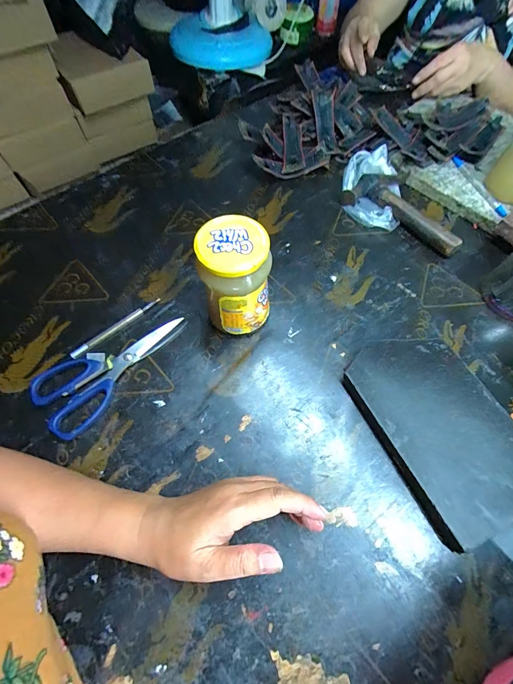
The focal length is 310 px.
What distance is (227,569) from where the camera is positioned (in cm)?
23.0

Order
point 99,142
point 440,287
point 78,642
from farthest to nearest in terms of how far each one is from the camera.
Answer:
1. point 99,142
2. point 440,287
3. point 78,642

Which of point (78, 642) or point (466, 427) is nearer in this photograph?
point (78, 642)

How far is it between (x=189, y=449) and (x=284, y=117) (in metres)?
0.59

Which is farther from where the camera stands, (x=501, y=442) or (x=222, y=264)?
(x=501, y=442)

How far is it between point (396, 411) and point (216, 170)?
479mm

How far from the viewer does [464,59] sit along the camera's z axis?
53.7cm

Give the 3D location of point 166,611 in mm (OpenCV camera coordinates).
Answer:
(-81, 243, 276)

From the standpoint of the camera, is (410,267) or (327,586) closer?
(327,586)

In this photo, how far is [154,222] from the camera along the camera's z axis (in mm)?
481

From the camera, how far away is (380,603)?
27.9 centimetres

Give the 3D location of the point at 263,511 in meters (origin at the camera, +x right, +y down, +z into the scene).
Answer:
(0.006, 0.136, 0.245)

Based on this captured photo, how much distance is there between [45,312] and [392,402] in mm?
454

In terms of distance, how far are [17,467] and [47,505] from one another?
55mm

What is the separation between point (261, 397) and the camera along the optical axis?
36.2cm

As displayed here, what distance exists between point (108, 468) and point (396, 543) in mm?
302

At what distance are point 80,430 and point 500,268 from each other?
551 mm

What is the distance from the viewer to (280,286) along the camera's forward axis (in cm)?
43.1

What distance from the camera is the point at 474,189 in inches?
18.81

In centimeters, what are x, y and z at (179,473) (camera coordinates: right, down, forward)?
(-8.3, 14.0, 32.6)

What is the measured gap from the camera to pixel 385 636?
0.27 meters

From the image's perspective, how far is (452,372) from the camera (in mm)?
353

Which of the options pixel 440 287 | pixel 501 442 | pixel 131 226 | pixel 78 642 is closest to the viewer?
pixel 78 642
